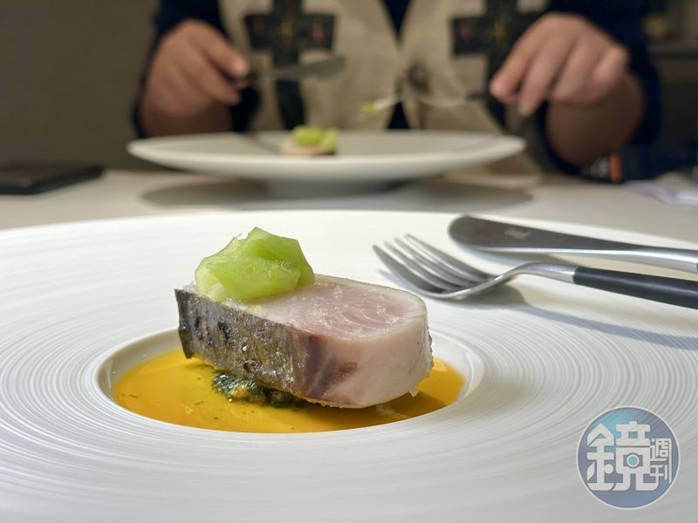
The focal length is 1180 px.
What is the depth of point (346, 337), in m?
0.377
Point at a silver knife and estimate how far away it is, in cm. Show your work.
Pixel: (302, 71)
Opposite edges: (243, 78), (345, 63)
Size in pixels = sqrt((345 - 243)^2 + (78 - 63)^2) = 103 px
Real size: about 7.7 cm
Depth = focal length * real size / size in pixels = 1180 * 7.7 / 103 = 88.2 cm
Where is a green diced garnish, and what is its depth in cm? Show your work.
Pixel: (254, 268)
Opposite edges: (195, 279), (306, 260)
Size in pixels = sqrt((306 - 195)^2 + (279 - 260)^2) = 113 px
Real size: about 3.8 cm
Depth = focal length * real size / size in pixels = 1180 * 3.8 / 113 = 39.7 cm
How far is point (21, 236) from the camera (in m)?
0.485
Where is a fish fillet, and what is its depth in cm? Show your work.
Pixel: (315, 340)
Opposite edges: (179, 329), (430, 349)
Size in pixels = sqrt((430 - 179)^2 + (349 - 329)^2) = 252 px
Real size: about 8.3 cm
Depth = focal length * real size / size in pixels = 1180 * 8.3 / 252 = 38.9 cm
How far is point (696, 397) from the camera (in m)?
0.357
